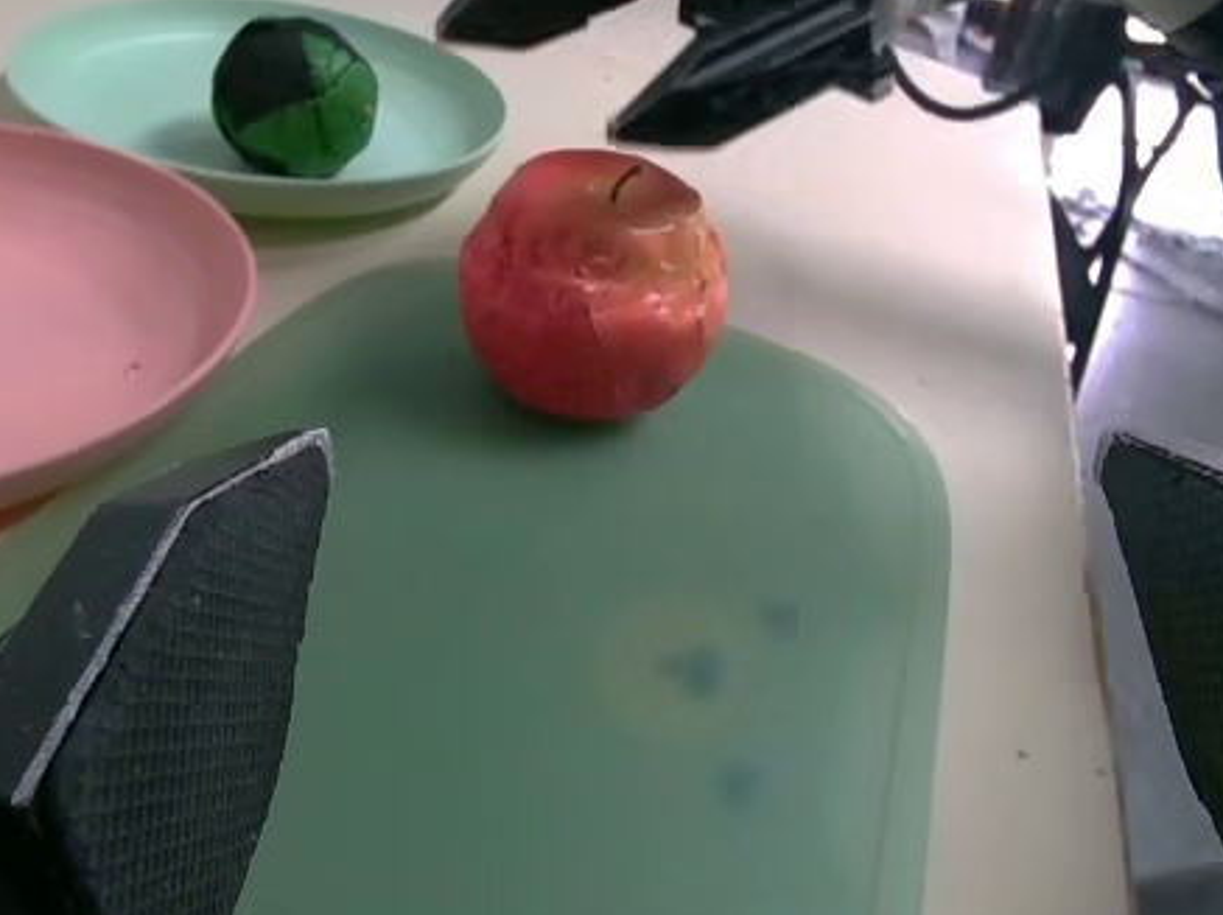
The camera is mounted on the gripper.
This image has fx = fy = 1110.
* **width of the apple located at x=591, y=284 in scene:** 2.9 inches
